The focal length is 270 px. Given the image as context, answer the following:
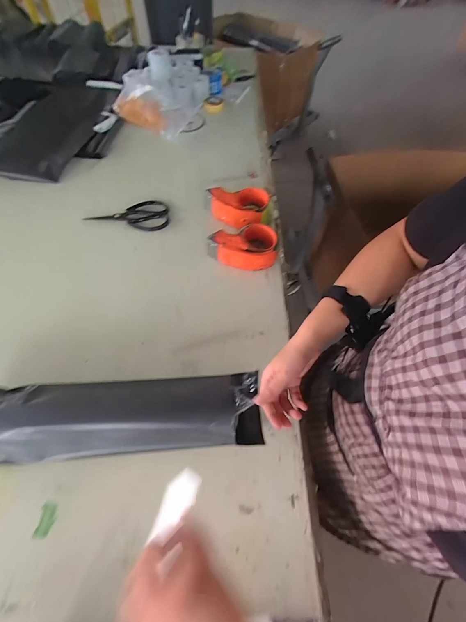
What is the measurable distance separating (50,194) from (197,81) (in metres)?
0.704

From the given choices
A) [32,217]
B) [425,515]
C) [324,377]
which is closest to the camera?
[425,515]

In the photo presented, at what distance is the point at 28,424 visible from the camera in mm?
386

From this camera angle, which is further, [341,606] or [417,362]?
[341,606]

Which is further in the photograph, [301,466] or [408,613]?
[408,613]

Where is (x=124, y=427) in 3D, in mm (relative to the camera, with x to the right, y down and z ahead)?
(-160, 172, 398)

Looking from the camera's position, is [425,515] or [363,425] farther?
[363,425]

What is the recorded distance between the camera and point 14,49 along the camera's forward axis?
42.52 inches

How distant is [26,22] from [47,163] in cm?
131.9

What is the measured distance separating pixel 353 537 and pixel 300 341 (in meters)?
0.348

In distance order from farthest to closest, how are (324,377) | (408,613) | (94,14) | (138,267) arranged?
1. (94,14)
2. (408,613)
3. (138,267)
4. (324,377)

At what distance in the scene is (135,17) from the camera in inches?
74.29

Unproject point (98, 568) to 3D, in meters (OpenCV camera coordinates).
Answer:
(-0.186, 0.356, 0.373)

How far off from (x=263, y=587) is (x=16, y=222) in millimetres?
965

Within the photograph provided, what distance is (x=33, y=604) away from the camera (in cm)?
35.0

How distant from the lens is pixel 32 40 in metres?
1.083

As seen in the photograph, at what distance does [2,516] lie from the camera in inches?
15.49

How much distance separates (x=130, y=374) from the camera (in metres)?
0.494

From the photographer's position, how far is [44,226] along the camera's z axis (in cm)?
72.1

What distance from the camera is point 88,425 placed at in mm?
391

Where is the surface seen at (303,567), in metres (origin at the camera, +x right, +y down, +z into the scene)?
(0.099, 0.362, 0.381)

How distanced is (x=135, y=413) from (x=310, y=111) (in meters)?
2.825

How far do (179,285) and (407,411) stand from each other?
498 mm
